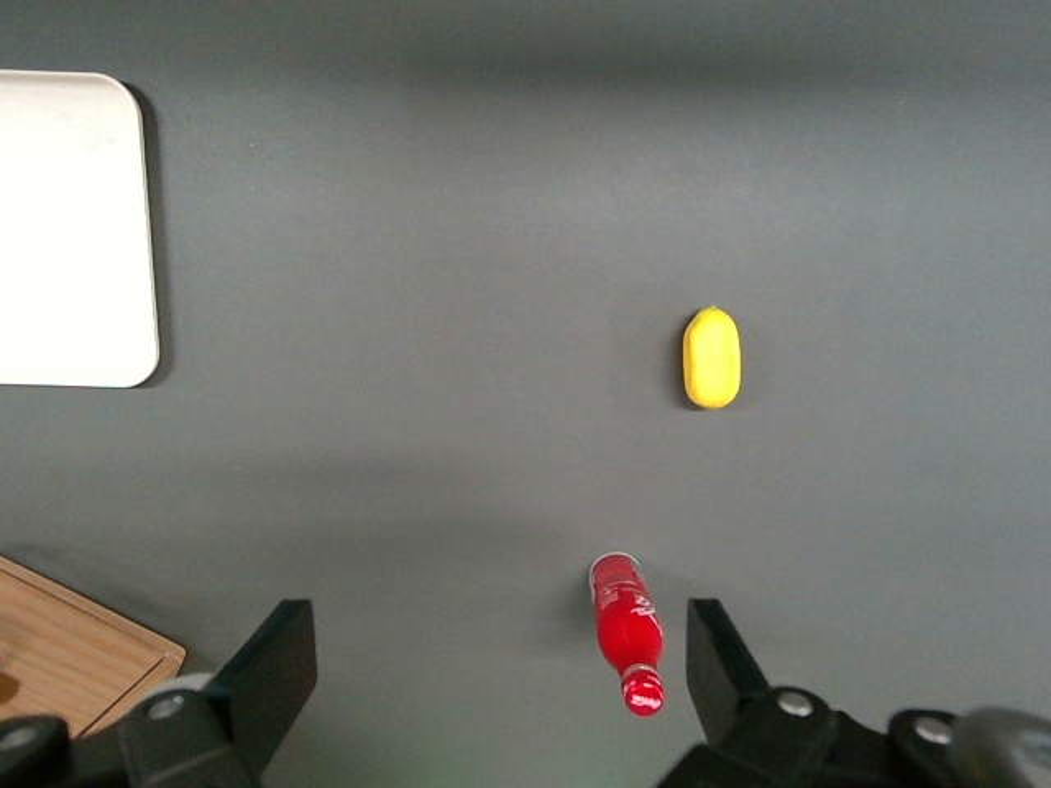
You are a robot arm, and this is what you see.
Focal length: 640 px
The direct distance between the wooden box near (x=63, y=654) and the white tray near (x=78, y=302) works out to 12 in.
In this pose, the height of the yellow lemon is 2 in.
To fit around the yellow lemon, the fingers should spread 2 in.
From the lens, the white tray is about 22 in away.
